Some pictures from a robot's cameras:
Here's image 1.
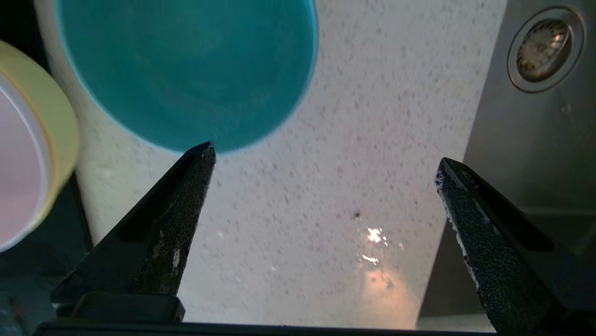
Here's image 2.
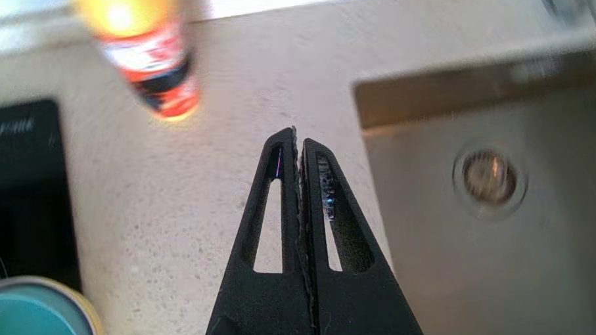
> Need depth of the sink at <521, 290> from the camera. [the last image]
648 mm
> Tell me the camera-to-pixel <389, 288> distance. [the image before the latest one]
283 mm
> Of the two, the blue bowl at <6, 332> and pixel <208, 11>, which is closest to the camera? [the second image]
the blue bowl at <6, 332>
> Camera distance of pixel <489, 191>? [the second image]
672 mm
